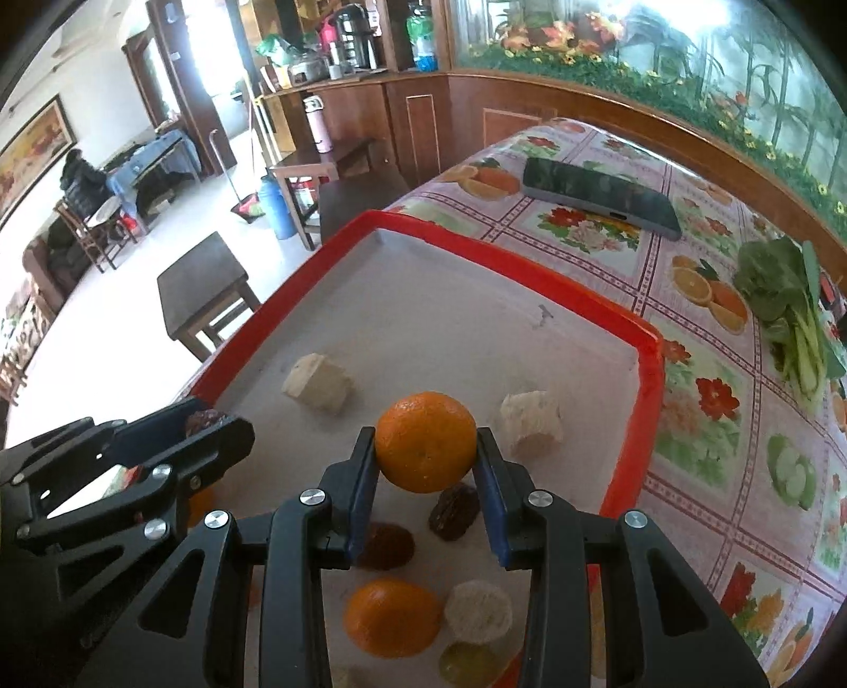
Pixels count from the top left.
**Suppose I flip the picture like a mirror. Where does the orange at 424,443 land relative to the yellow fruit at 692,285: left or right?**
Right.

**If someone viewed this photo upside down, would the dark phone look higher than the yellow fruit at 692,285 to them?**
No.

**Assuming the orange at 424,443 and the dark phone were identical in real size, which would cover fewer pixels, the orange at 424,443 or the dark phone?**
The dark phone.

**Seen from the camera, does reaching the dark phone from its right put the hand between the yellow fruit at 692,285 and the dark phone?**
Yes.

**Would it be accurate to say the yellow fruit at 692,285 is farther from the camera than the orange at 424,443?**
Yes.

